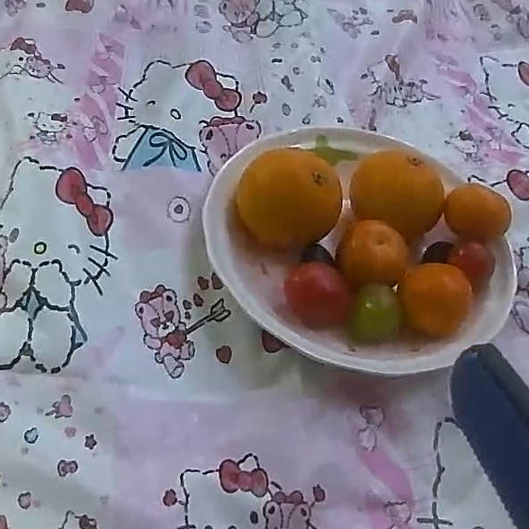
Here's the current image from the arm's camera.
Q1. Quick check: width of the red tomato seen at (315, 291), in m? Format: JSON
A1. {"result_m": 0.035}

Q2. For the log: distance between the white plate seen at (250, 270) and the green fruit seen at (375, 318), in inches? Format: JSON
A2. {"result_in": 3.1}

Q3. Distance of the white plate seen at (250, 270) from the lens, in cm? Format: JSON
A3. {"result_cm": 32.1}

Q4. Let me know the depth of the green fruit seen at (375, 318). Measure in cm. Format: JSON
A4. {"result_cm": 28.7}

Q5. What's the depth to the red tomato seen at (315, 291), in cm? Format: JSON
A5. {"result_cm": 29.1}

